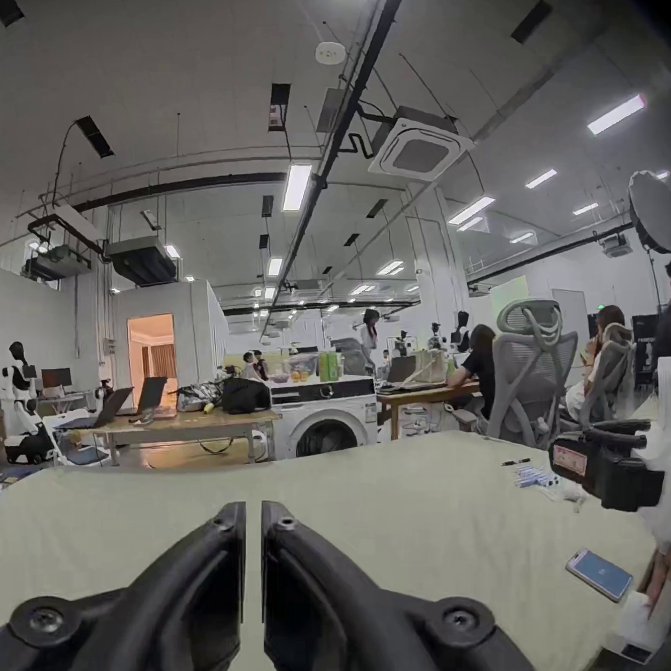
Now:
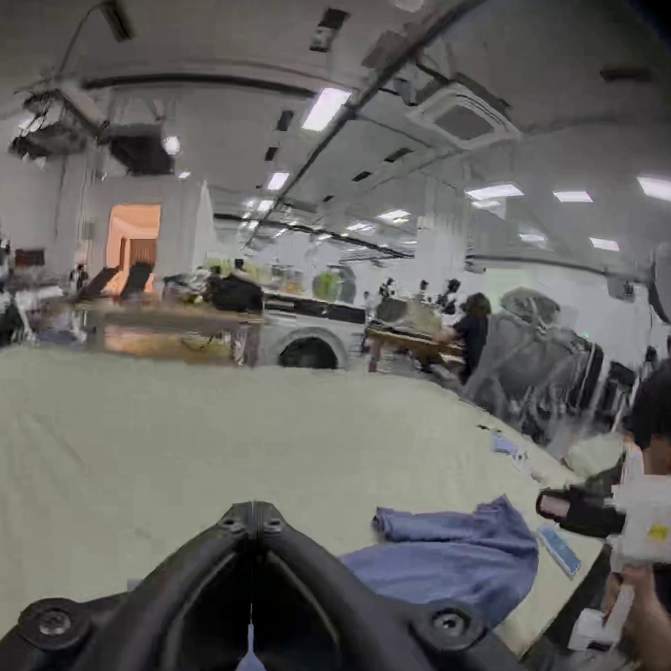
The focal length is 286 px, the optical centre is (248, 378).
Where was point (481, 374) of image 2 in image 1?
[500, 405]
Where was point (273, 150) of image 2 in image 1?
[264, 237]
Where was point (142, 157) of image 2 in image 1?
[145, 269]
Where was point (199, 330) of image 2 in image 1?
[216, 436]
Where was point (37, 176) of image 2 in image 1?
[53, 298]
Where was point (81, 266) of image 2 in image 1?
[105, 382]
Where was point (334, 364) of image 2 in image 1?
[354, 441]
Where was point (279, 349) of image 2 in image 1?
[294, 440]
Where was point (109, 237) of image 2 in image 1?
[130, 348]
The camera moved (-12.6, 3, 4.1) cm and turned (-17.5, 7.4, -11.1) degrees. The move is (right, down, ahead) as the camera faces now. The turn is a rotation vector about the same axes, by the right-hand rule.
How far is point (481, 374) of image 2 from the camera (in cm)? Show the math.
In image 1: (500, 405)
Lens distortion: too large to triangulate
Estimated depth ≈ 107.3 cm
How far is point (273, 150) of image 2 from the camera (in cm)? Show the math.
In image 1: (264, 237)
Lens distortion: too large to triangulate
Estimated depth ≈ 633.9 cm
